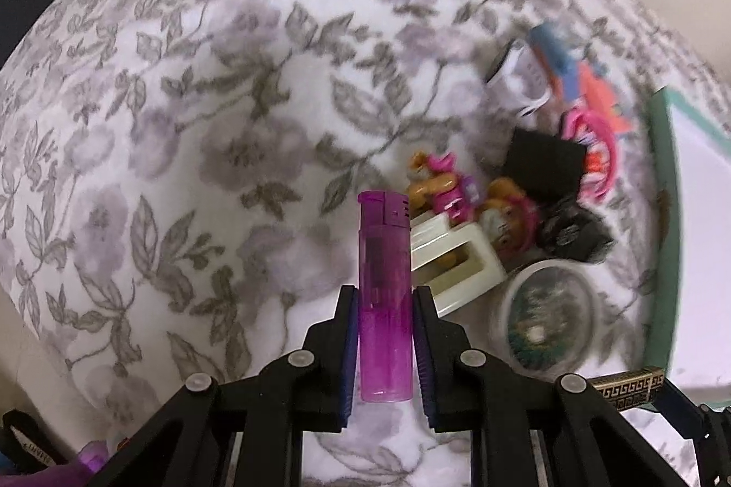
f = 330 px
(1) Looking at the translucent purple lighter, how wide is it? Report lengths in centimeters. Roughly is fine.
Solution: Best guess: 2 centimetres.
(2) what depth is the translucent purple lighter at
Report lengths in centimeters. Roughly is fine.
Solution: 12 centimetres.
